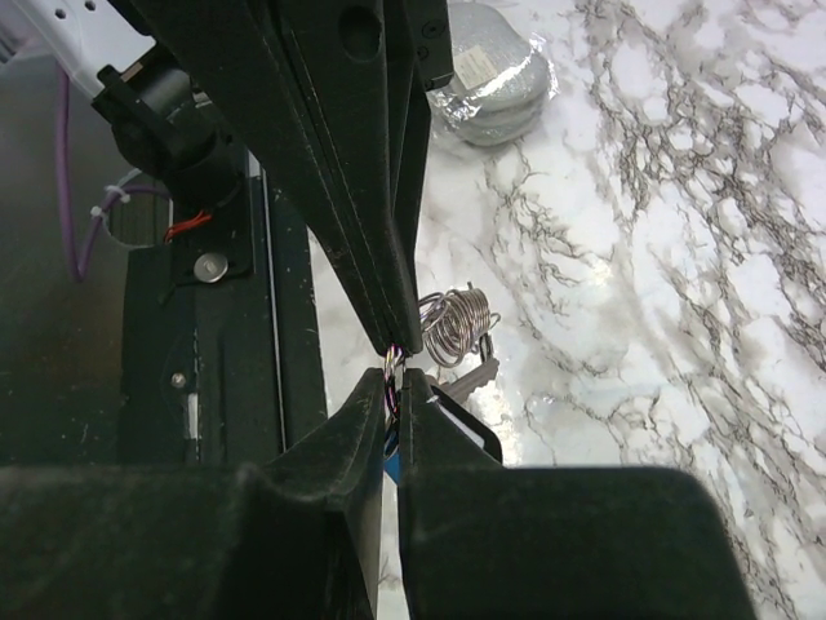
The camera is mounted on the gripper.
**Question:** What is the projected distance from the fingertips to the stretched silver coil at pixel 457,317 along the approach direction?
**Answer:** 0.028 m.

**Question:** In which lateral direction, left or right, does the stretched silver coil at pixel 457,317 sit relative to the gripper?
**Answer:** Right.

